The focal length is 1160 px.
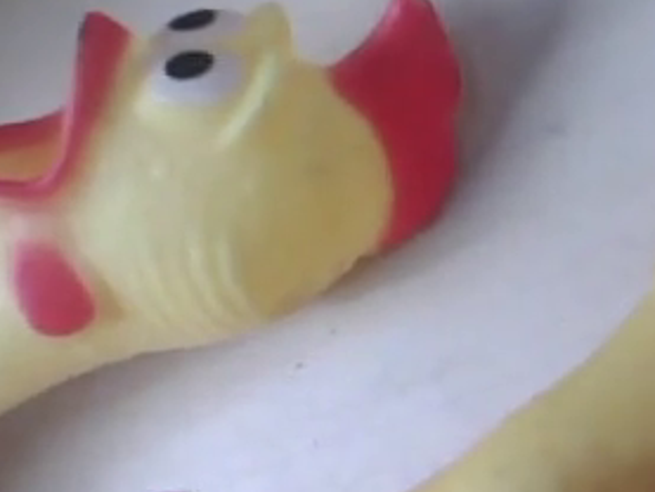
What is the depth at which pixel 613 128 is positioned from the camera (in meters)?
0.173

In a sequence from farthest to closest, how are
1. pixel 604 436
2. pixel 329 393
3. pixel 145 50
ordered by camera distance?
1. pixel 329 393
2. pixel 145 50
3. pixel 604 436

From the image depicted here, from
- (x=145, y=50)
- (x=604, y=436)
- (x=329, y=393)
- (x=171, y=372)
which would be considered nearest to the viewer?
(x=604, y=436)

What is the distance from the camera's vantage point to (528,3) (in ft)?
0.601

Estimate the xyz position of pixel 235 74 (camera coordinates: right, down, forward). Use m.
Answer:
(-0.013, -0.024, 0.165)

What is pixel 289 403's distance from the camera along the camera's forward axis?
0.205 meters

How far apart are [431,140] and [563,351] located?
3.9 cm

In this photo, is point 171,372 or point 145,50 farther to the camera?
point 171,372

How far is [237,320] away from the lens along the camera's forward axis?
0.182 m

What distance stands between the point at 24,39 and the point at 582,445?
161 mm

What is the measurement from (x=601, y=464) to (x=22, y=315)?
0.095m

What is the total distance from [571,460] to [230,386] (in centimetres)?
8.9

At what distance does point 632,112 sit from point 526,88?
1.9cm

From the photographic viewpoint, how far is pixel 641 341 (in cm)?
13.8

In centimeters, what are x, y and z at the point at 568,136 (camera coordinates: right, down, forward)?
(3.7, -1.7, 17.7)

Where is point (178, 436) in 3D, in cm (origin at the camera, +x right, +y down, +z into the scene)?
(-2.7, 3.5, 21.9)

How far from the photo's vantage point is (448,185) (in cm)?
18.9

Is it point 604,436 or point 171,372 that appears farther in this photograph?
point 171,372

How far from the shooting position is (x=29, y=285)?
0.598ft

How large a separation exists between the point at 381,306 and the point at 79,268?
0.161ft

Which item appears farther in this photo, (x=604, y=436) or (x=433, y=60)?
(x=433, y=60)

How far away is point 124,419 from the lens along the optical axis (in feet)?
0.746

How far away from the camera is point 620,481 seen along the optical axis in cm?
13.4
